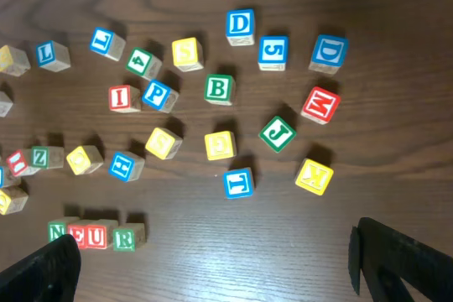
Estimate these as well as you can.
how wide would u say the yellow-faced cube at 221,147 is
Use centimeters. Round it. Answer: 3 centimeters, roughly.
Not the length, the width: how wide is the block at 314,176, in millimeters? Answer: It measures about 31 millimeters.
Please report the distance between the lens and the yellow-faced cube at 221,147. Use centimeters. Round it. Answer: It's 31 centimeters away.
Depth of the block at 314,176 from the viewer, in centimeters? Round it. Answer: The depth is 29 centimeters.
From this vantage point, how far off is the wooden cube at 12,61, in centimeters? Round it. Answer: I'd say 39 centimeters.
